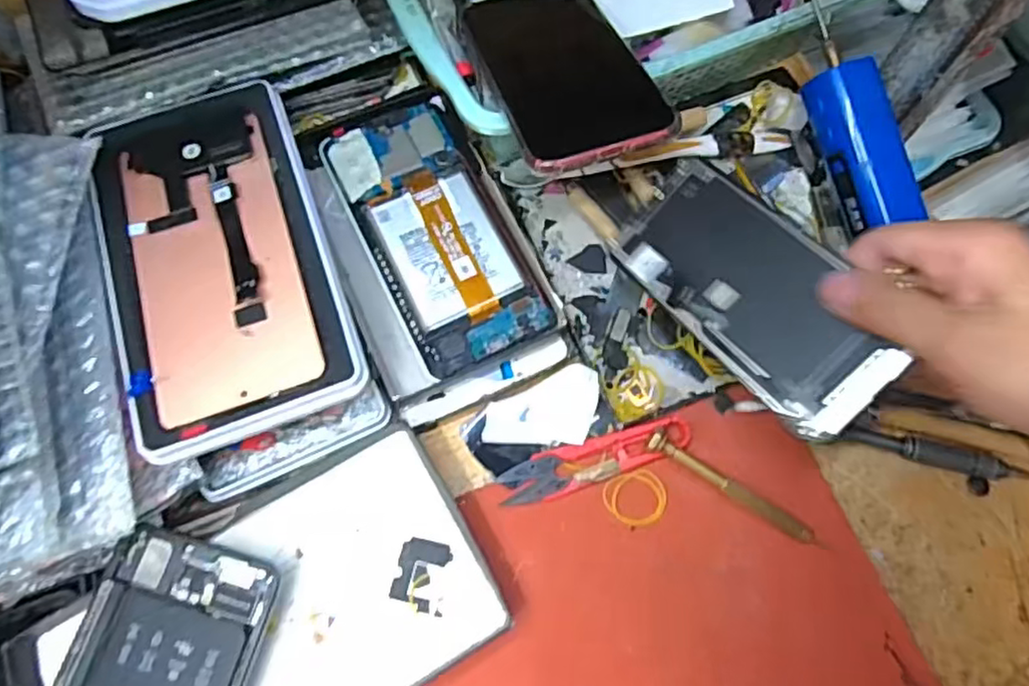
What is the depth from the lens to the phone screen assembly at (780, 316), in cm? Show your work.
Opposite edges: (659, 198), (874, 401)
Real size across the view ≈ 14.9 cm
Apparent size = √((874 − 659)² + (401 − 198)²) = 296 px
Focal length ≈ 660 px
Distance from the camera = focal length × real size / apparent size = 660 × 14.9 / 296 = 33.2 cm
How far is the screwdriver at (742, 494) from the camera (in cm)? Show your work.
Opposite edges: (651, 435), (814, 543)
Real size across the view ≈ 9.8 cm
Apparent size = √((814 − 651)² + (543 − 435)²) = 196 px
Distance from the camera = focal length × real size / apparent size = 660 × 9.8 / 196 = 33.0 cm
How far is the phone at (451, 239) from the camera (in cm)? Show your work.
Opposite edges: (359, 121), (483, 365)
Real size across the view ≈ 15.3 cm
Apparent size = √((483 − 359)² + (365 − 121)²) = 274 px
Distance from the camera = focal length × real size / apparent size = 660 × 15.3 / 274 = 36.9 cm
